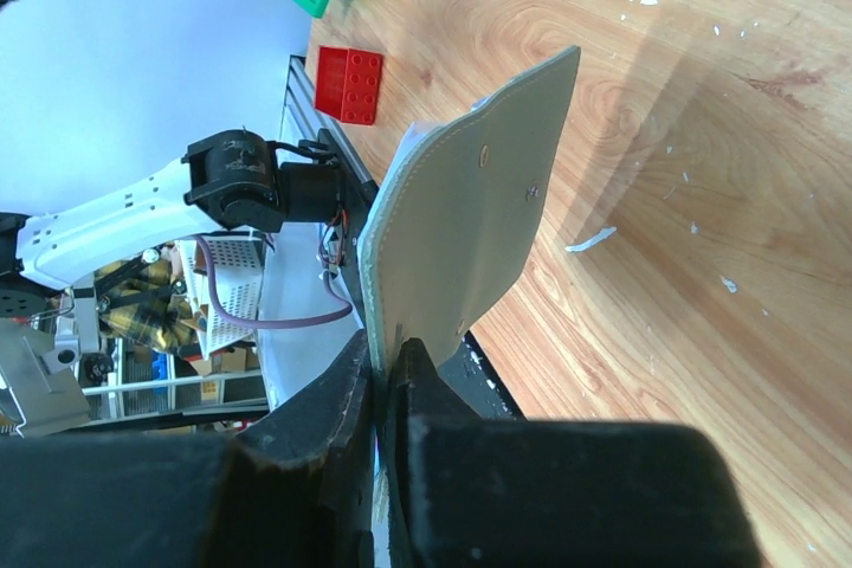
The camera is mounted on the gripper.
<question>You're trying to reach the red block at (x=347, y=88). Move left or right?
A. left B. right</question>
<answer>A</answer>
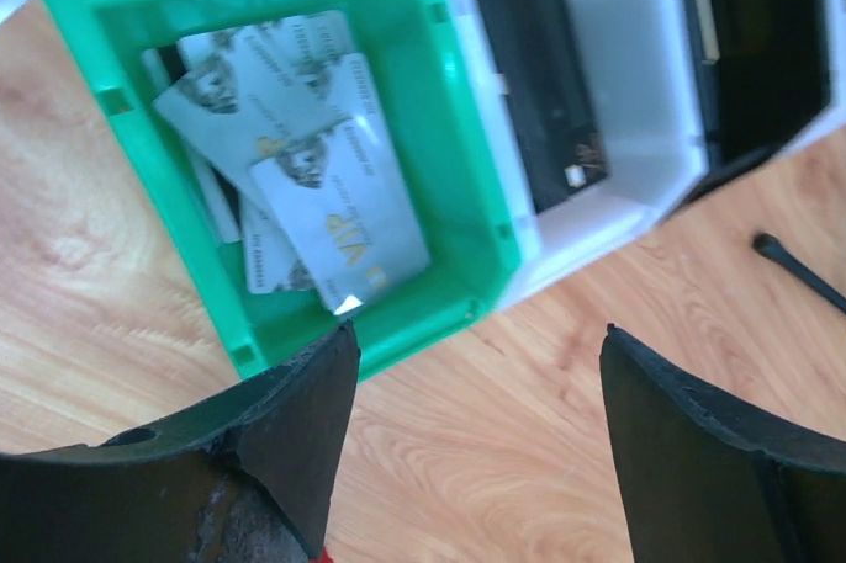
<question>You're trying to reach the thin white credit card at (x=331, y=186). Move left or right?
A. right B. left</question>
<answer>B</answer>
